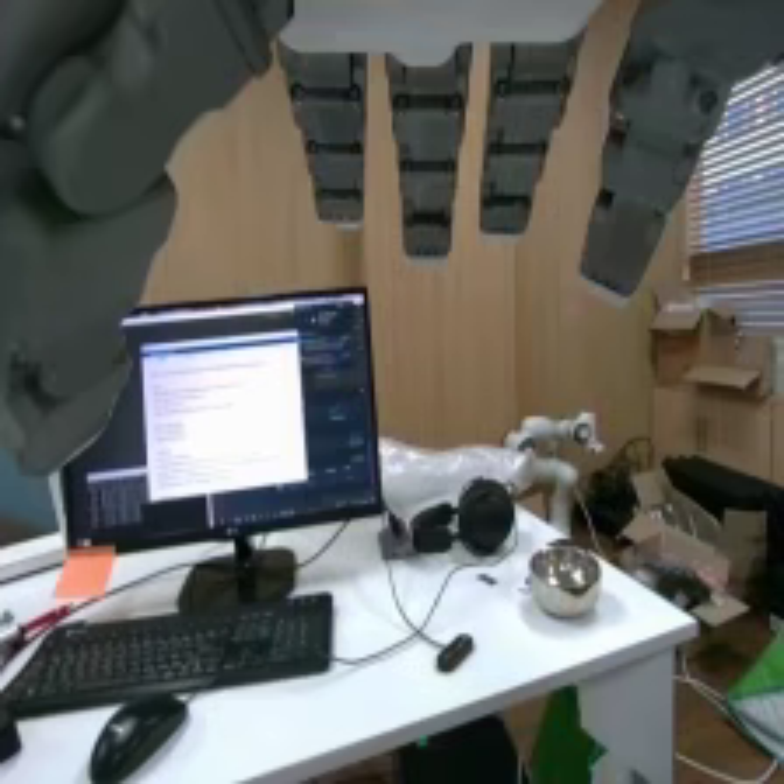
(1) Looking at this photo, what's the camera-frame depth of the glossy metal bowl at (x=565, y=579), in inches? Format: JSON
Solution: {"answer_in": 29.4}
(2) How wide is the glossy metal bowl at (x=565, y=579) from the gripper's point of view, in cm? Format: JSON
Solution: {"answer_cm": 10.9}
